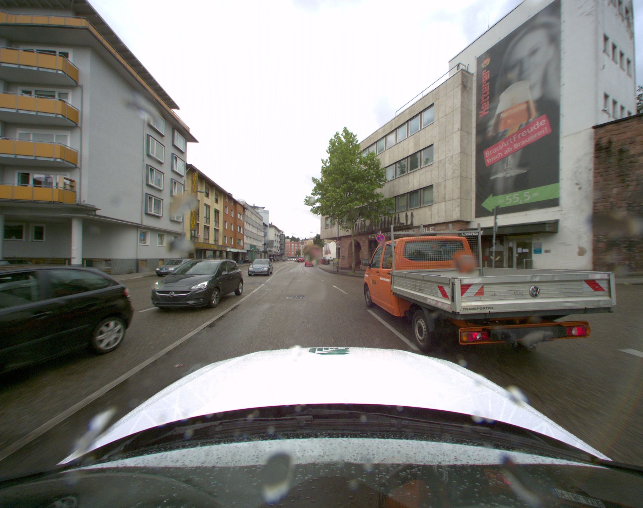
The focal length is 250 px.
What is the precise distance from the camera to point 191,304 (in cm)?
688

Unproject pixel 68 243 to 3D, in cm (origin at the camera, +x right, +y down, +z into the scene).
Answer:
(-2092, -88, 2075)

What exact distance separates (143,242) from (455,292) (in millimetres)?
28149

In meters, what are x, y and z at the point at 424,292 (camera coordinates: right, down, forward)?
(1.50, 0.55, 3.53)

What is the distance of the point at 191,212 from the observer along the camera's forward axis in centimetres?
3138

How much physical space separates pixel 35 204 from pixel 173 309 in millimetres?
17054

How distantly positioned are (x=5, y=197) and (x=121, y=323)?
1988cm

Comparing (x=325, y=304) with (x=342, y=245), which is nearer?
(x=325, y=304)

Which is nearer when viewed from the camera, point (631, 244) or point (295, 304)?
point (295, 304)

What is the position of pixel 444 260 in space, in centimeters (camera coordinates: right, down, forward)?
(241, 12, 474)

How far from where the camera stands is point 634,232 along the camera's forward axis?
10914 mm

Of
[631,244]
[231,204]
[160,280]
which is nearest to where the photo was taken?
[160,280]

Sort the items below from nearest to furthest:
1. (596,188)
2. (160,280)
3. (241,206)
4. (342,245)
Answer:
(160,280)
(596,188)
(342,245)
(241,206)

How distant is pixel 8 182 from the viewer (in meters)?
16.9

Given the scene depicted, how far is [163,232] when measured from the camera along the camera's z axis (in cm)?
2649

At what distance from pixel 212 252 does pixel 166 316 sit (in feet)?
133

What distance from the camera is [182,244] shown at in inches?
1060

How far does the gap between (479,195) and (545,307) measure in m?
18.2

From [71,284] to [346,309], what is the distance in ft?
18.3

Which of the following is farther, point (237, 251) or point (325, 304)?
point (237, 251)

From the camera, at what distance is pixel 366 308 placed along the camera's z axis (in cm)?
694

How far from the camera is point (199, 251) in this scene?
36612 mm

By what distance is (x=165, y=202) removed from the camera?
2622cm
